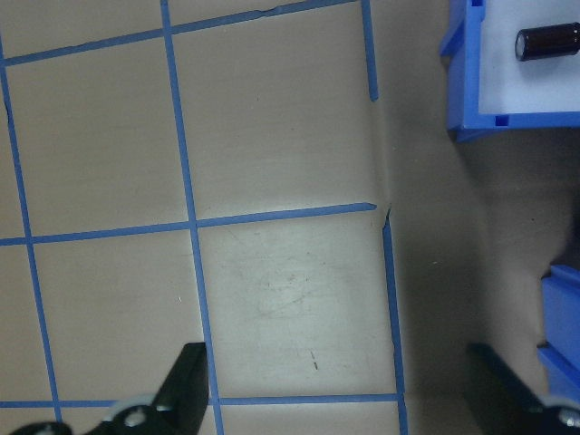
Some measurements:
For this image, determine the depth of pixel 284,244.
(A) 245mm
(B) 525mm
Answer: B
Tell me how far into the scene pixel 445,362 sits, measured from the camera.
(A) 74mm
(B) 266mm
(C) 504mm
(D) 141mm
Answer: C
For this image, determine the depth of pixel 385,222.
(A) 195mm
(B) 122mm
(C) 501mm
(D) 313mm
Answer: C
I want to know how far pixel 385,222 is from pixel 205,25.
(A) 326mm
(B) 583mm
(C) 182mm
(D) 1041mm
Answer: A
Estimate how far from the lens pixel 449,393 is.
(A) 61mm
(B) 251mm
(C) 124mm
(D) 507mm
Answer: D
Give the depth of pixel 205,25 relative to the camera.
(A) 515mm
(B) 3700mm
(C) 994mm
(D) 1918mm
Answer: A
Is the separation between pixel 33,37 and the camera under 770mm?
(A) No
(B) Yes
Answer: B
